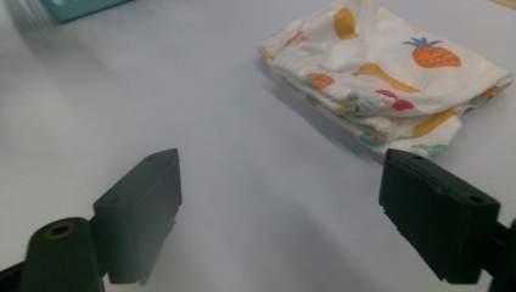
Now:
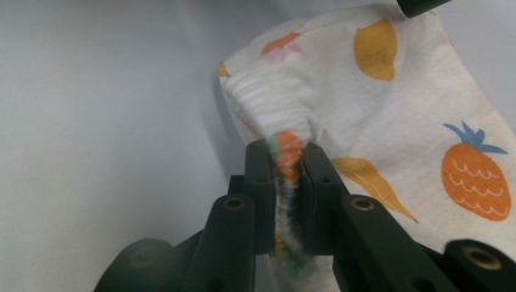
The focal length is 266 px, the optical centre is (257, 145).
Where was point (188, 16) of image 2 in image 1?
[154, 69]
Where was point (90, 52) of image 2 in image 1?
[97, 108]
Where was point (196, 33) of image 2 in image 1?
[163, 76]
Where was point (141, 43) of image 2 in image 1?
[129, 93]
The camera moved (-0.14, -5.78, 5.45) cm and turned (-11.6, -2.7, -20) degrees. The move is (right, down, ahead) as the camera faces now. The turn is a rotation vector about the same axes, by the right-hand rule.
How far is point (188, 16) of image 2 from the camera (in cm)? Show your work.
Same point in image 1: (154, 69)
Lens distortion: small
Without the rotation = (154, 69) rotated by (11.6, 2.7, 20) degrees = (203, -23)
Disparity in y = -23 − 16 = -39 px
Pixels from centre = -23 − 145 = -168 px
Depth = (focal length × move down − pixels from centre × move ahead) / disparity = (266 × (-5.78) − (-168) × 5.45) / (-39) = (-1537.48 − (-915.6)) / (-39) = -621.88 / (-39) = 15.9 cm
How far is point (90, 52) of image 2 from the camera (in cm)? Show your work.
Same point in image 1: (97, 108)
Lens distortion: small
Without the rotation = (97, 108) rotated by (11.6, 2.7, 20) degrees = (135, -1)
Disparity in y = -1 − 52 = -53 px
Pixels from centre = -1 − 145 = -146 px
Depth = (focal length × move down − pixels from centre × move ahead) / disparity = (266 × (-5.78) − (-146) × 5.45) / (-53) = (-1537.48 − (-795.7)) / (-53) = -741.78 / (-53) = 14.0 cm
